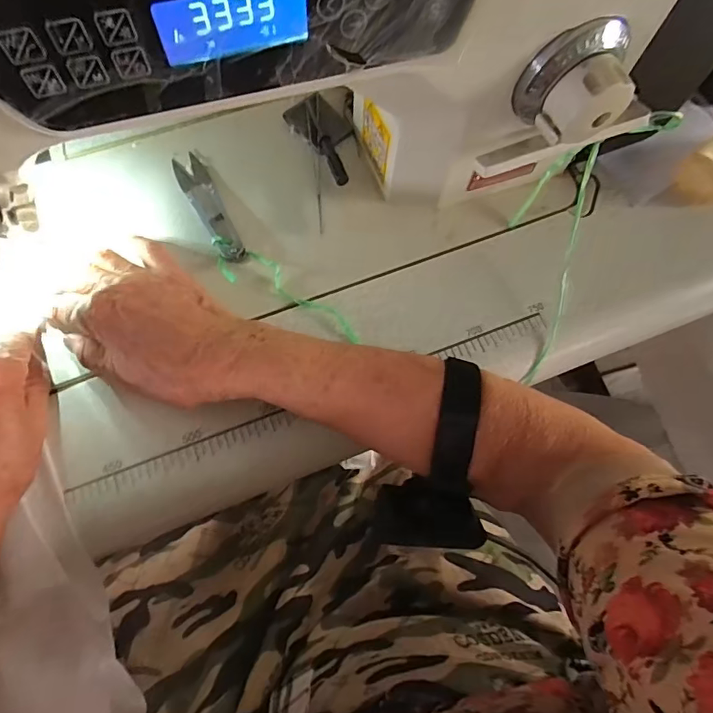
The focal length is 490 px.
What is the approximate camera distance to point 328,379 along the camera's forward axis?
0.27 meters

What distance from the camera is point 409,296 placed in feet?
1.11

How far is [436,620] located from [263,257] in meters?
0.33

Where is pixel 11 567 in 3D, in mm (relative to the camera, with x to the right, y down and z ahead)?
(-193, 118, 274)

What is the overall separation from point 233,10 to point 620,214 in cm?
30.1

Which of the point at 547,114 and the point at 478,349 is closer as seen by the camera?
the point at 547,114

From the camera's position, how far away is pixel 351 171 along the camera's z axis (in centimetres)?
36.8

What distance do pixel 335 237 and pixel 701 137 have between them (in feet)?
0.98

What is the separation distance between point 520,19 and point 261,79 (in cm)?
12.7

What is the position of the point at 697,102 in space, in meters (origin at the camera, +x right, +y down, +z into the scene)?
(0.274, -0.204, 0.392)

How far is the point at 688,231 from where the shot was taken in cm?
35.5

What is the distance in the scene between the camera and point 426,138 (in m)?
0.29

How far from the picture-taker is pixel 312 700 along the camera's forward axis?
36.6 centimetres

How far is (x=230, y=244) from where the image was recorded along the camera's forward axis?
1.122 ft

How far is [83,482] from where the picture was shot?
29.6 centimetres

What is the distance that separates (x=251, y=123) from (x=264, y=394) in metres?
0.23

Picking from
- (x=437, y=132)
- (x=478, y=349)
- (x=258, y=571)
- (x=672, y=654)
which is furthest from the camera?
(x=258, y=571)

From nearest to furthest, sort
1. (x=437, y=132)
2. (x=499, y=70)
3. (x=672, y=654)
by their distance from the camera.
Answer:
(x=672, y=654), (x=499, y=70), (x=437, y=132)

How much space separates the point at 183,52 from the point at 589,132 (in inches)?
8.52

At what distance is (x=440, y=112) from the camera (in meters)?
0.27

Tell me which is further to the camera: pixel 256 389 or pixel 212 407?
pixel 212 407

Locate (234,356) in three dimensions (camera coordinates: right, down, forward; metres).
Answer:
(-0.068, 0.000, 0.273)

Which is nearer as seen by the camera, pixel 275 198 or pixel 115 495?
pixel 115 495
